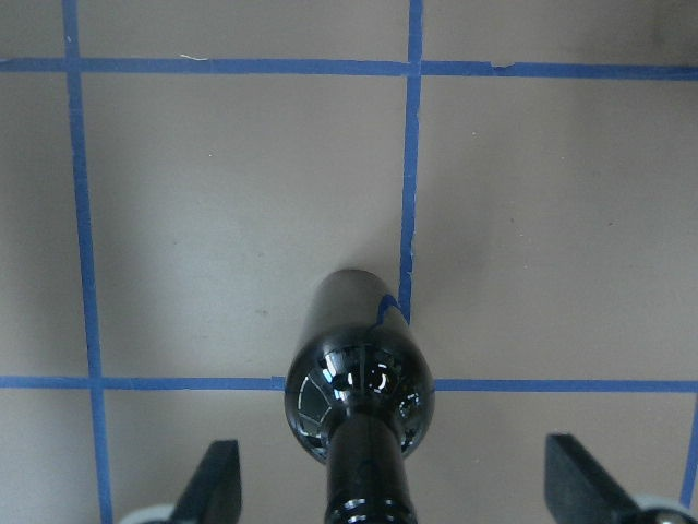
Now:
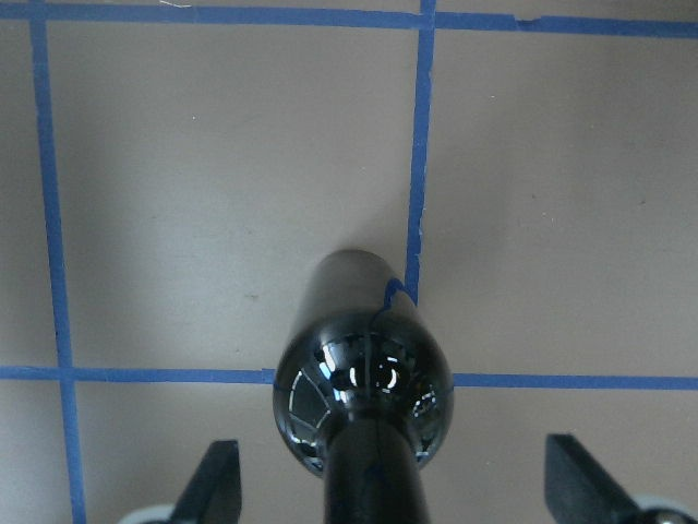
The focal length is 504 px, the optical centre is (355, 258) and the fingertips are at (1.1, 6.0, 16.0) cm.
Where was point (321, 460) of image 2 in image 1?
[325, 449]
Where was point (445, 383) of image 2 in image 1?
[426, 386]
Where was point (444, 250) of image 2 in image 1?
[433, 268]
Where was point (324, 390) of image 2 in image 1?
[326, 391]
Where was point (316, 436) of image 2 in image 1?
[320, 429]
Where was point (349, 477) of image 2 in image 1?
[347, 462]
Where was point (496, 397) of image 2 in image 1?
[483, 400]
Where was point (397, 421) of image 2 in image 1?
[386, 417]
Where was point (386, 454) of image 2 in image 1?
[376, 444]
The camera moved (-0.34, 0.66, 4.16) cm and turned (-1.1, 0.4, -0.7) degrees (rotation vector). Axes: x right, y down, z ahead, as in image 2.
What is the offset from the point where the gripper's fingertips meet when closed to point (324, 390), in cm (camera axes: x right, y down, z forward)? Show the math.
In image 1: (326, 391)
Lens distortion: small
With the camera's turn undone = (326, 391) rotated by (1.1, -0.4, 0.7) degrees = (321, 380)
Parallax in y = 380 - 390 = -10 px
Pixels from centre = 380 - 258 = 122 px
Depth = (focal length * move down - pixels from centre * move ahead) / parallax = (504 * 0.66 - 122 * 4.16) / (-10) = (332.64 - 507.52) / (-10) = -174.88 / (-10) = 17.5 cm
Right of the camera = (x - centre x) * depth / focal length = (324 - 355) * 17.5 / 504 = -1.1 cm
Down from the camera = (y - centre y) * depth / focal length = (390 - 258) * 17.5 / 504 = 4.6 cm
From the fingertips = (right, down, depth) - fingertips = (-1.1, 4.6, 17.5) - (1.1, 6.0, 16.0) = (-2.2, -1.4, 1.5) cm
Between the fingers? no
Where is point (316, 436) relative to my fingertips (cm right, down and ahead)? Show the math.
In image 1: (320, 429)
Lens distortion: small
With the camera's turn undone = (320, 429) rotated by (1.1, -0.4, 0.7) degrees = (315, 418)
Parallax in y = 418 - 436 = -18 px
Pixels from centre = 418 - 258 = 160 px
Depth = (focal length * move down - pixels from centre * move ahead) / parallax = (504 * 0.66 - 160 * 4.16) / (-18) = (332.64 - 665.6) / (-18) = -332.96 / (-18) = 18.5 cm
Right of the camera = (x - centre x) * depth / focal length = (316 - 355) * 18.5 / 504 = -1.4 cm
Down from the camera = (y - centre y) * depth / focal length = (436 - 258) * 18.5 / 504 = 6.5 cm
From the fingertips = (right, down, depth) - fingertips = (-1.4, 6.5, 18.5) - (1.1, 6.0, 16.0) = (-2.5, 0.5, 2.5) cm
Between the fingers? no
